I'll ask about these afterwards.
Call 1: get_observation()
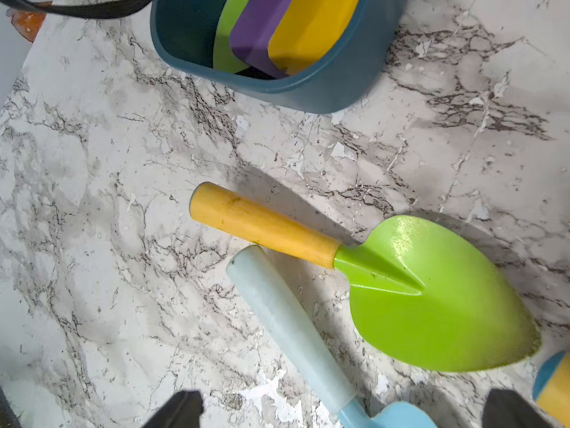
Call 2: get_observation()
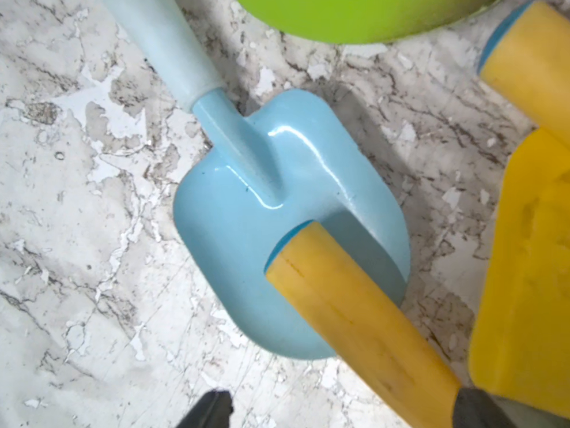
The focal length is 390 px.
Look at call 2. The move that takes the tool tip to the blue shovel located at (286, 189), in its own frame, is 0.019 metres left, 0.024 metres up and 0.071 metres forward.
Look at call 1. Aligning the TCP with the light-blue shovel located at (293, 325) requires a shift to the left.
